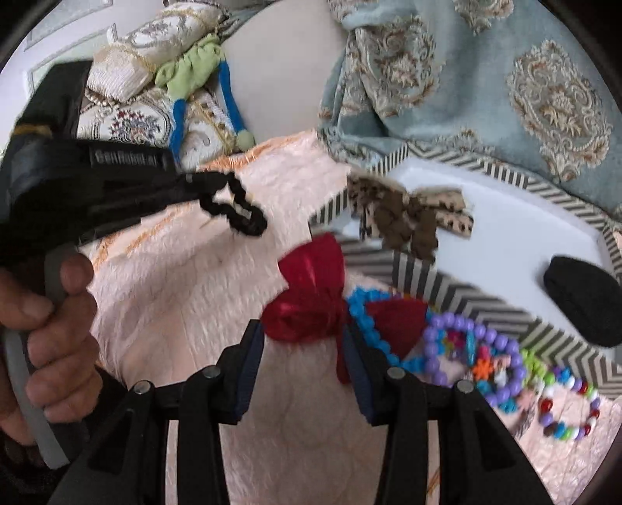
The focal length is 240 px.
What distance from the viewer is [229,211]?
157mm

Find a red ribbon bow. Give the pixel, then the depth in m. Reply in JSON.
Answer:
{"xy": [306, 287], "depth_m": 0.156}

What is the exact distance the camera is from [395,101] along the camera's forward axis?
1.047 feet

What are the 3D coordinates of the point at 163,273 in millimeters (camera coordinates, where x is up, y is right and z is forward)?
(-9, -147, 226)

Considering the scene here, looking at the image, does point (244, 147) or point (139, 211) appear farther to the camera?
point (244, 147)

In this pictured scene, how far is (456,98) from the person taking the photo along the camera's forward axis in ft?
0.81

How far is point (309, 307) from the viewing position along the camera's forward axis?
144 mm

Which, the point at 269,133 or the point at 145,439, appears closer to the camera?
the point at 145,439

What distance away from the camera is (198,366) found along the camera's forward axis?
0.474 ft

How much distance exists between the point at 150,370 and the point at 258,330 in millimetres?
118

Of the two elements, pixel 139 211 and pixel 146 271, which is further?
pixel 146 271

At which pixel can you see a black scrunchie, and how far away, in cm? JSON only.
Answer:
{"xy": [229, 210], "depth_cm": 15.7}

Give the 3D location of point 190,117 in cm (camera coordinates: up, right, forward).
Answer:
(47.2, -35.1, 59.2)

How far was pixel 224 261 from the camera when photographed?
213mm

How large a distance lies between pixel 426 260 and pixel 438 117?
1.005 feet

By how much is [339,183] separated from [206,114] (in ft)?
2.05

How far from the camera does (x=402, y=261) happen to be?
14.1cm

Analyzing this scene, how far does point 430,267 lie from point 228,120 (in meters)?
0.80

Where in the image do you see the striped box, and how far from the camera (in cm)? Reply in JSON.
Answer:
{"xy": [459, 287], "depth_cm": 11.7}

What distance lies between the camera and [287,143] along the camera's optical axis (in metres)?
0.49
